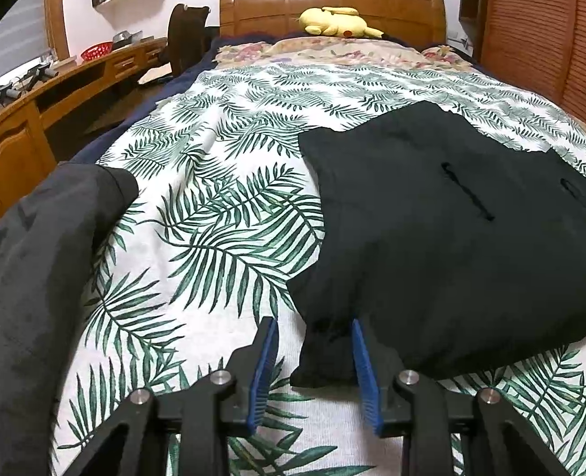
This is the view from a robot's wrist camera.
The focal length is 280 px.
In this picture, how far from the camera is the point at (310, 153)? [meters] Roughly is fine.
0.29 meters
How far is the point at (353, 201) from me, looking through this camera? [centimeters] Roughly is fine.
18 centimeters
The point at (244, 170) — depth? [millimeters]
294 millimeters
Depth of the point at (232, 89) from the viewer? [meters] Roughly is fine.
0.56 meters
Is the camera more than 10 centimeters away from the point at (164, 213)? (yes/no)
yes
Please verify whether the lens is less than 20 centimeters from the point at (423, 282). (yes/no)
yes
